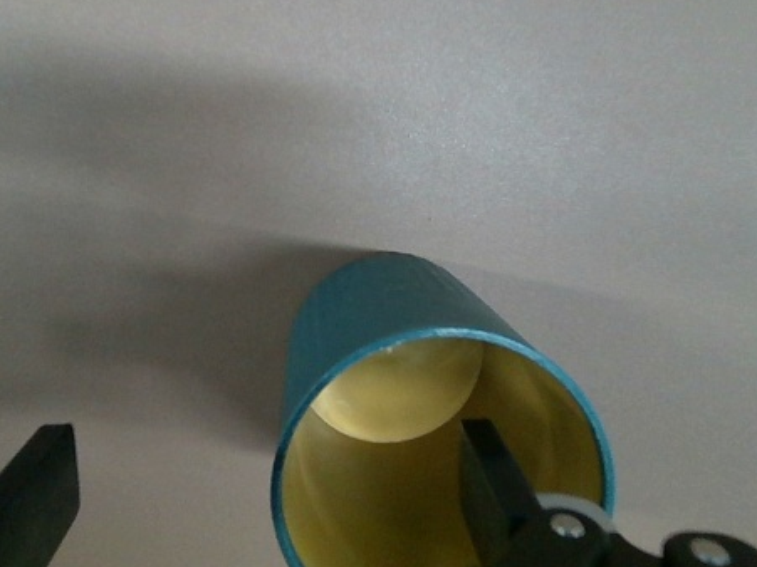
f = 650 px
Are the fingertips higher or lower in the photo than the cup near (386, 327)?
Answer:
lower
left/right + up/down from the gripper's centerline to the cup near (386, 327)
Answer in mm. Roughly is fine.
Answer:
right 29 millimetres, up 27 millimetres
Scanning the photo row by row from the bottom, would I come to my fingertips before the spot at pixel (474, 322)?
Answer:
yes
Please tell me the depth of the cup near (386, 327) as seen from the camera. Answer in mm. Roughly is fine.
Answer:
~161 millimetres
